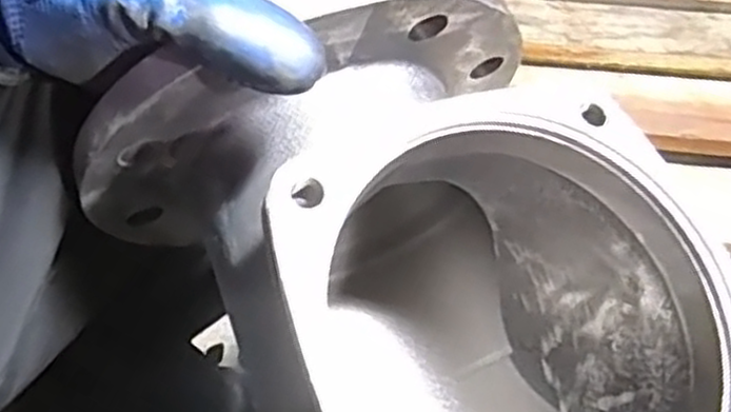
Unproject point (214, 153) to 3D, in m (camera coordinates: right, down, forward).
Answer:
(-0.064, -0.023, 0.328)

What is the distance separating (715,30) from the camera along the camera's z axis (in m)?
0.895

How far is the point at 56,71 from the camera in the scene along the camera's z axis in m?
0.305

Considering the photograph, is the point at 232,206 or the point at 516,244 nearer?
the point at 232,206

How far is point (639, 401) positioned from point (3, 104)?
290mm

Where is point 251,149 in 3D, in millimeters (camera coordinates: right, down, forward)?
(-47, -24, 316)

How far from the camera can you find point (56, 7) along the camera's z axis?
0.902ft

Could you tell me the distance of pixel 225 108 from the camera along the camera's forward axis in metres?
0.311

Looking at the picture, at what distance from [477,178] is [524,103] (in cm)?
4.5

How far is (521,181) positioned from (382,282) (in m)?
0.105

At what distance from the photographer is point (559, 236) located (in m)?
0.338

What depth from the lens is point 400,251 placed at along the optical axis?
0.389 meters

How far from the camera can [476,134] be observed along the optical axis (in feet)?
0.949

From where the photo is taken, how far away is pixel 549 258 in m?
0.349

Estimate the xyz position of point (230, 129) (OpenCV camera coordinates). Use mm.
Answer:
(-56, -32, 318)

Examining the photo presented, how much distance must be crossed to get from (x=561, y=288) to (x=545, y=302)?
1.4cm

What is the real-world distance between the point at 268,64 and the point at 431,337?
0.184 meters

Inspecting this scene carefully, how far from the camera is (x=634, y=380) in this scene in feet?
1.056

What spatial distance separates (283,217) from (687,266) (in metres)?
0.146
